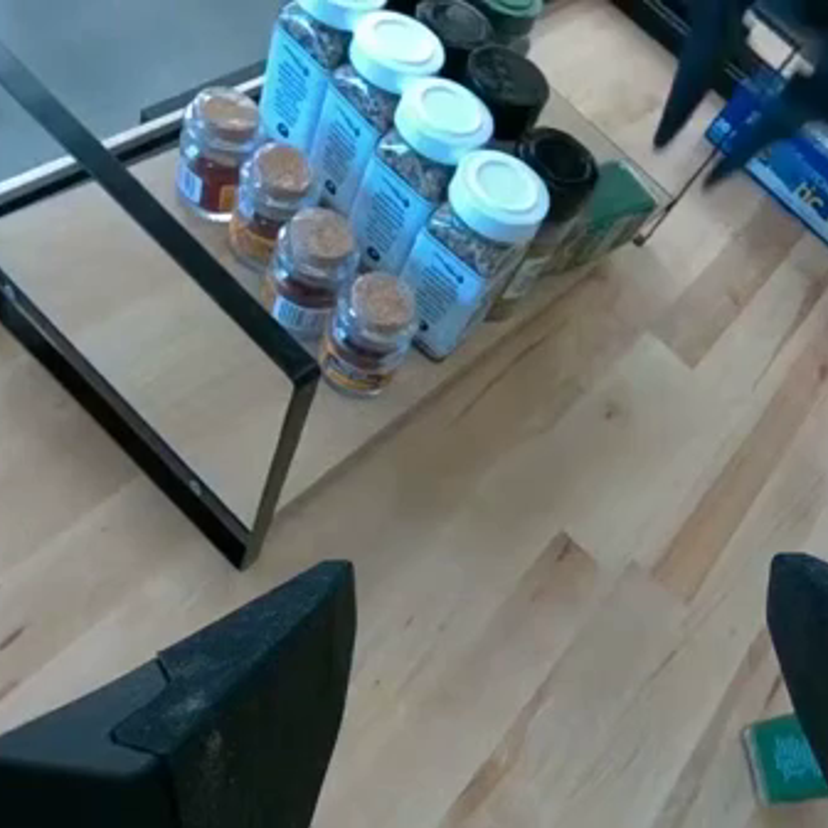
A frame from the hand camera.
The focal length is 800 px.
[request] How far forward must the end effector still travel before its fingertips draw level with the black-topped jar located at (506, 77) (cm)?
[reply] 34cm
